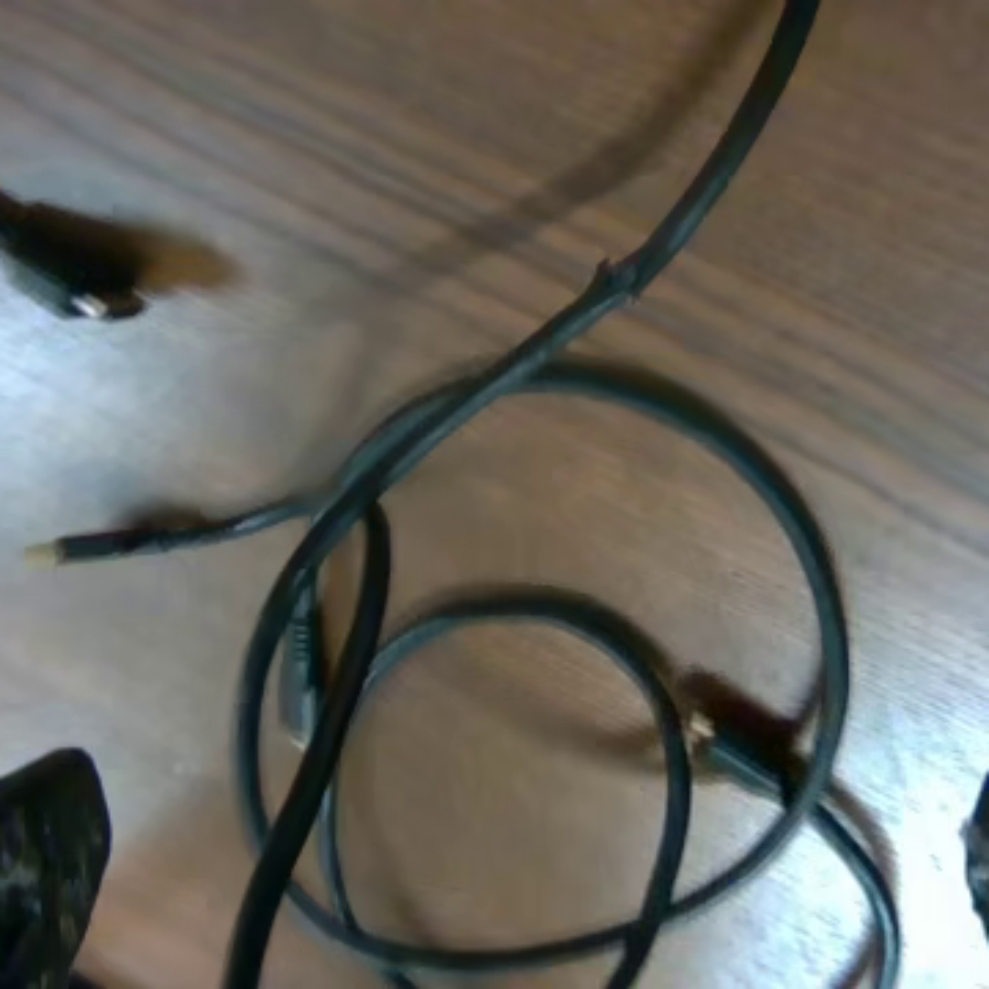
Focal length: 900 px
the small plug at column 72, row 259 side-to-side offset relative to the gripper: left by 5 inches
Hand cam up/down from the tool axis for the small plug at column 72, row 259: up
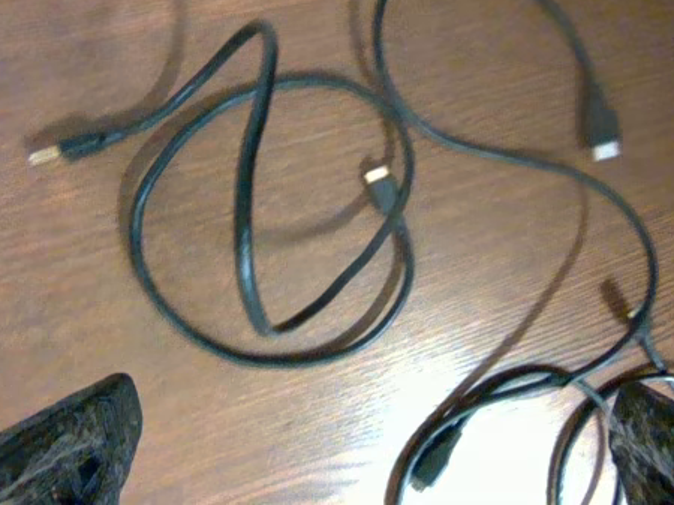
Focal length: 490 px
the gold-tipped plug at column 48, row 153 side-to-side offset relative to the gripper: left by 7 inches
